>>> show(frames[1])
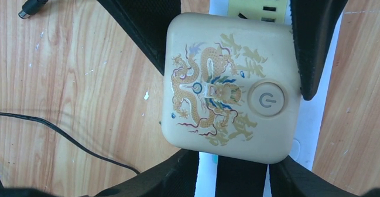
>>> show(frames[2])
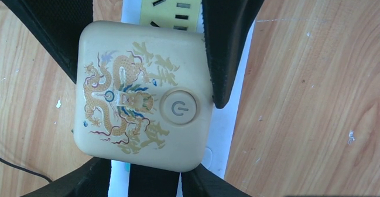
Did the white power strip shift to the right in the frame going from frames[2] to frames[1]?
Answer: yes
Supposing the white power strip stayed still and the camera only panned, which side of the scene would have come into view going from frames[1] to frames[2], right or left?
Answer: right
